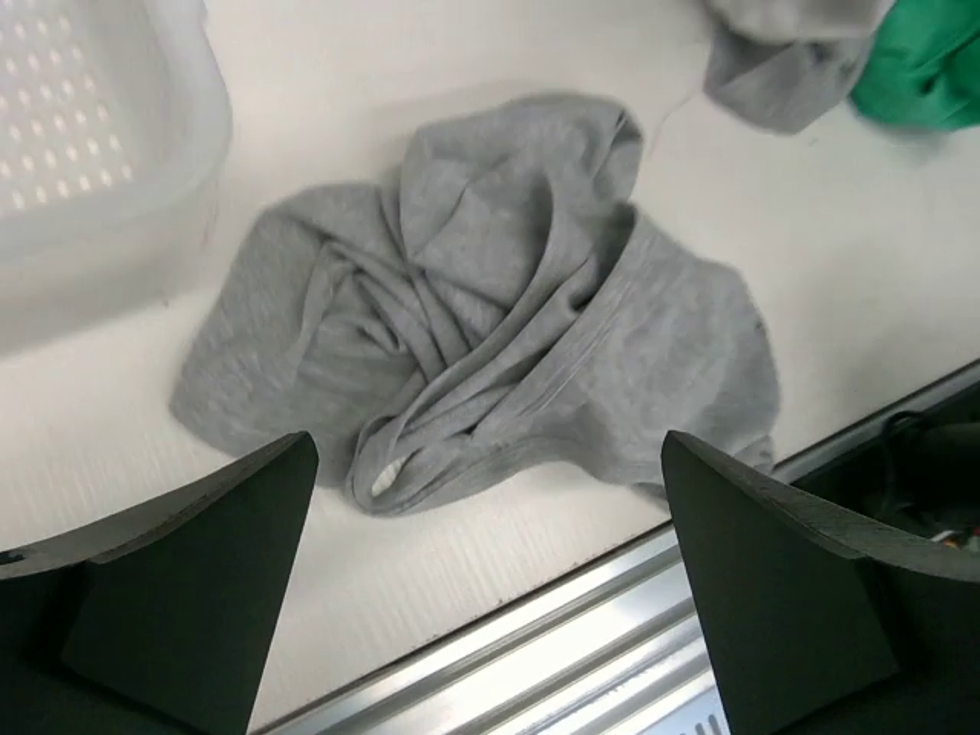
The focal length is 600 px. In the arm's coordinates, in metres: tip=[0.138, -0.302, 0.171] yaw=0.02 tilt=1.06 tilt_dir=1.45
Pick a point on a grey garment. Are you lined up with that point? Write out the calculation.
Grey garment: pixel (467, 322)
Spot straight below the gripper: (417, 459)
Error right in the picture ≈ 0.018 m
Error up in the picture ≈ 0.063 m
Picture right, in the arm's axes = (cos(yaw), sin(yaw)) = (cos(0.02), sin(0.02)) = (1.000, 0.020)
Picture up, in the arm's axes = (-sin(yaw), cos(yaw)) = (-0.020, 1.000)
Move = error right × picture right + error up × picture up = 0.018 × (1.000, 0.020) + 0.063 × (-0.020, 1.000) = (0.017, 0.063) m
Goal = tip + move = (0.138, -0.302) + (0.017, 0.063) = (0.155, -0.239) m
Length of the move = √(0.017² + 0.063²) = 0.065 m
Lined up (within 0.02 m)? 0.065 ≥ 0.02, so no
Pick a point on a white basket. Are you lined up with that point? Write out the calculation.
White basket: pixel (114, 98)
Spot straight below the gripper: (417, 459)
Error right in the picture ≈ -0.151 m
Error up in the picture ≈ 0.172 m
Picture right, in the arm's axes = (cos(yaw), sin(yaw)) = (cos(0.02), sin(0.02)) = (1.000, 0.020)
Picture up, in the arm's axes = (-sin(yaw), cos(yaw)) = (-0.020, 1.000)
Move = error right × picture right + error up × picture up = -0.151 × (1.000, 0.020) + 0.172 × (-0.020, 1.000) = (-0.154, 0.169) m
Goal = tip + move = (0.138, -0.302) + (-0.154, 0.169) = (-0.016, -0.133) m
Length of the move = √((-0.154)² + 0.169²) = 0.229 m
Lined up (within 0.02 m)? 0.229 ≥ 0.02, so no
